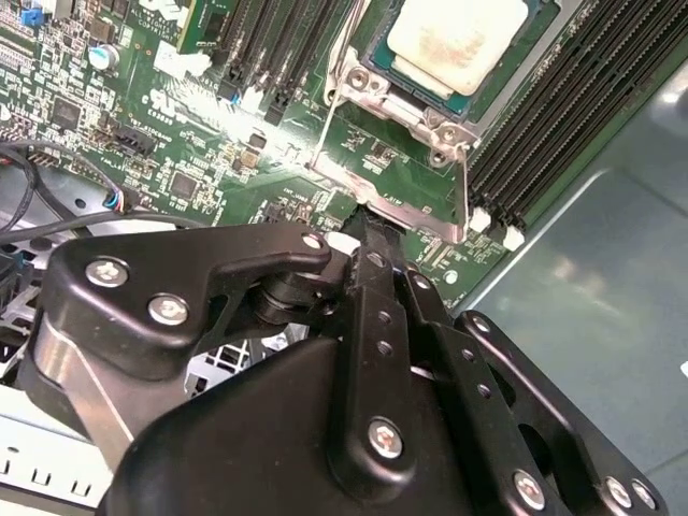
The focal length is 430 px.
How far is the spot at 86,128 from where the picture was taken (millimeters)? 195
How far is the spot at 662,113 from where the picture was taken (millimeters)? 176
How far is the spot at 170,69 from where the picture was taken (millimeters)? 180
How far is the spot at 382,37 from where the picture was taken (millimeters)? 168
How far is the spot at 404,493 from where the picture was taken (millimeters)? 62
